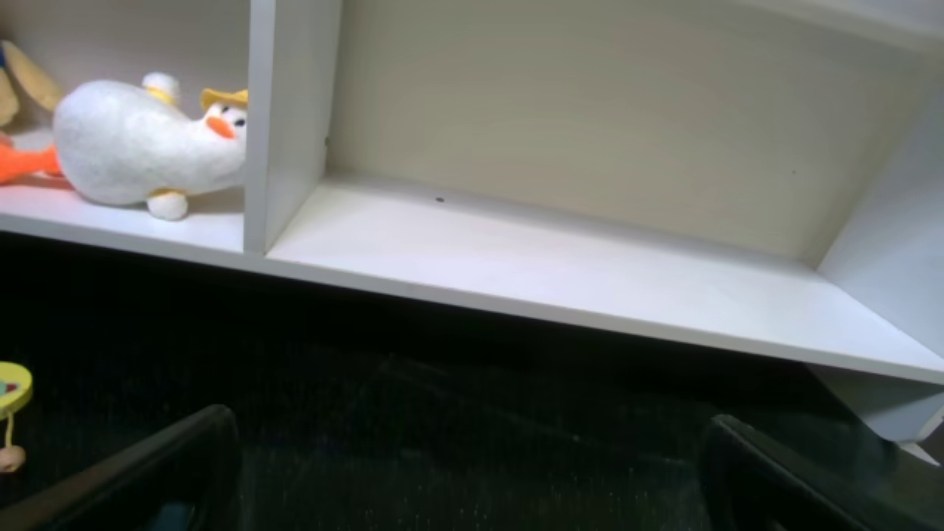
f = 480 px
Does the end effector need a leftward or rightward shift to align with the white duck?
left
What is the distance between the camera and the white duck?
282 mm
